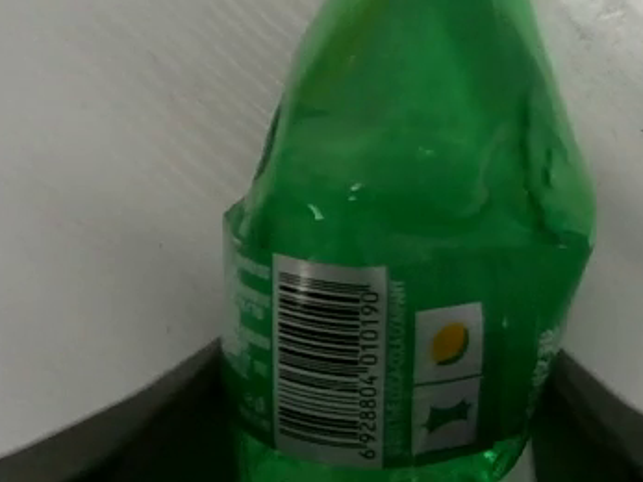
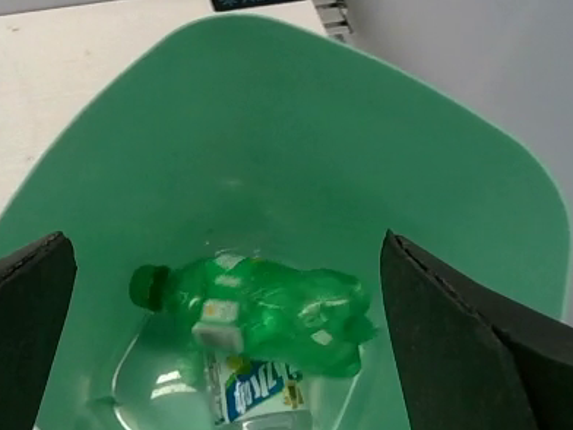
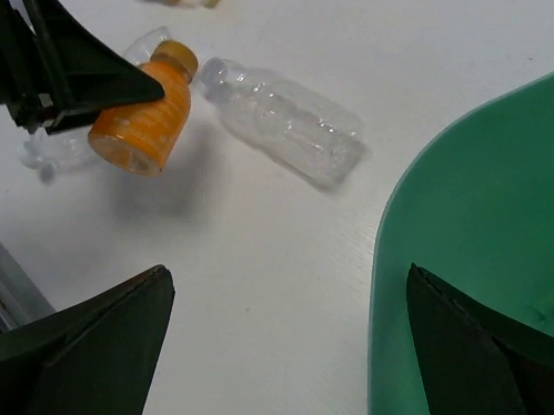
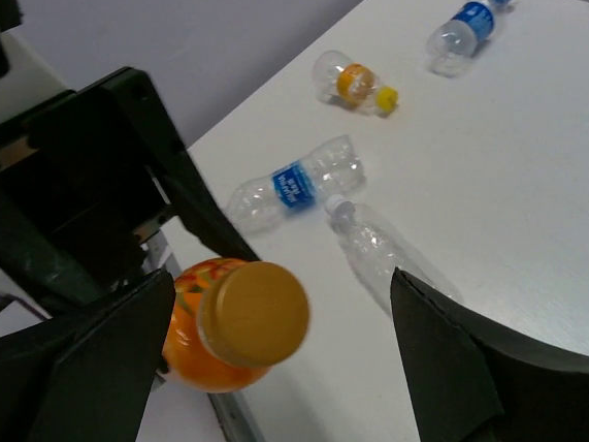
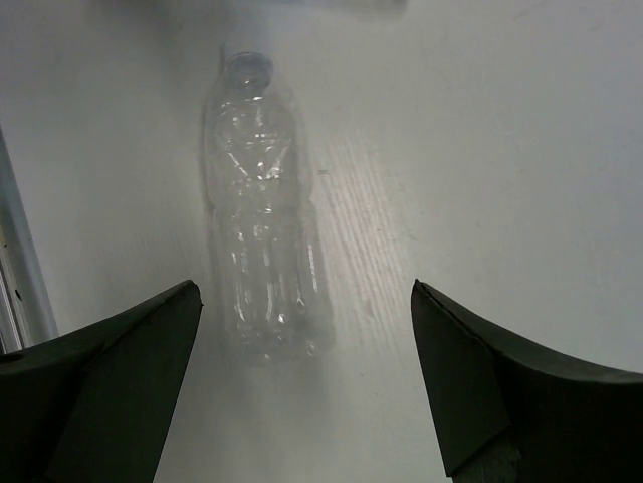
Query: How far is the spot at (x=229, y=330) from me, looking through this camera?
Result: 27.9 centimetres
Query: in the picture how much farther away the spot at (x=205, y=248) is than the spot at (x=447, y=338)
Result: 17.0 centimetres
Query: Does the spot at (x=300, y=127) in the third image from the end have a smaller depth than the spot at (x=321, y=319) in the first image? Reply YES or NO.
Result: NO
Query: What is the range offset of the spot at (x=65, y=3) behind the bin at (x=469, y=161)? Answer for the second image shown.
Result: 29.3 centimetres
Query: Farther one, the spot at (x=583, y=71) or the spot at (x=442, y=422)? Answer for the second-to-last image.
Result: the spot at (x=583, y=71)
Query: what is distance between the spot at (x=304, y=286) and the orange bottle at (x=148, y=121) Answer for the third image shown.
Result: 19.2 centimetres
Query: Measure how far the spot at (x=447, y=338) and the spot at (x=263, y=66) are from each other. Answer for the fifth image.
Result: 24.9 centimetres
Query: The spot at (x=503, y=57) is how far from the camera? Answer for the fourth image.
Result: 57.8 centimetres
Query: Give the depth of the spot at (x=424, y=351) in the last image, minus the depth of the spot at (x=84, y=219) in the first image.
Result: -4.1 centimetres
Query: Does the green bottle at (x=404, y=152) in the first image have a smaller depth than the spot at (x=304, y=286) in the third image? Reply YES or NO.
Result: YES
